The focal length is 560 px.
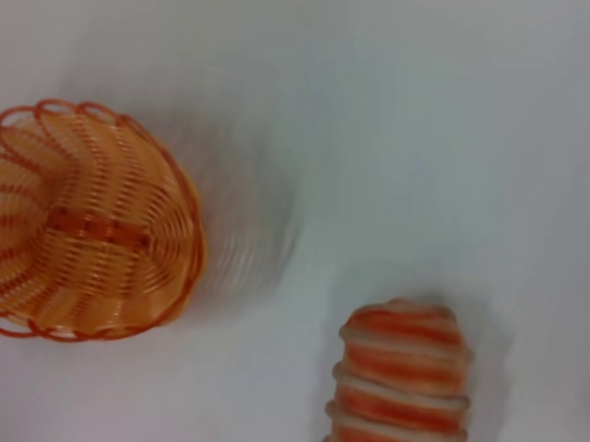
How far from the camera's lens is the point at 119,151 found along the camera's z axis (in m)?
0.327

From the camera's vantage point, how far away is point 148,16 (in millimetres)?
370

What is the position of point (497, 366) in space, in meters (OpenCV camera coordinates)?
(0.092, 0.068, 0.265)

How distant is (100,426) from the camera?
33.6cm

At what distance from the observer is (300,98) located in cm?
32.2

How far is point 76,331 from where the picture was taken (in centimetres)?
29.5

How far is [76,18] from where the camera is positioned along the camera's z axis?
0.391 meters

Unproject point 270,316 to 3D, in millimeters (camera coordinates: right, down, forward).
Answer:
(-17, 52, 308)

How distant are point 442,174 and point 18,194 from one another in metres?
0.262

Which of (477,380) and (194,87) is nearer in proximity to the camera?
(477,380)

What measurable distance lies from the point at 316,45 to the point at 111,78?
0.471 feet

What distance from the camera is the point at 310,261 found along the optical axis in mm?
305

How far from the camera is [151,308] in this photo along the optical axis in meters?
0.298

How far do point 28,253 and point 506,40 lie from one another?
0.994 ft

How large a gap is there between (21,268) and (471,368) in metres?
0.268

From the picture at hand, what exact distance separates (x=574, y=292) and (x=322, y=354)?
126 millimetres

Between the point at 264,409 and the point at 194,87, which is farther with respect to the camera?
the point at 194,87

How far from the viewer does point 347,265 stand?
297mm

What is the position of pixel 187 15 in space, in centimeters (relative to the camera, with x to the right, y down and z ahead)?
(-7.2, -13.2, 35.9)

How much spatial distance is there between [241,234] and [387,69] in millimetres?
123

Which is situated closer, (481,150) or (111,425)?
(481,150)

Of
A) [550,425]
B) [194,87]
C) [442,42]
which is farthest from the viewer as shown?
[194,87]

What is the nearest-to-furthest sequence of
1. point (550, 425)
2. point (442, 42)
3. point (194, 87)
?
point (550, 425), point (442, 42), point (194, 87)
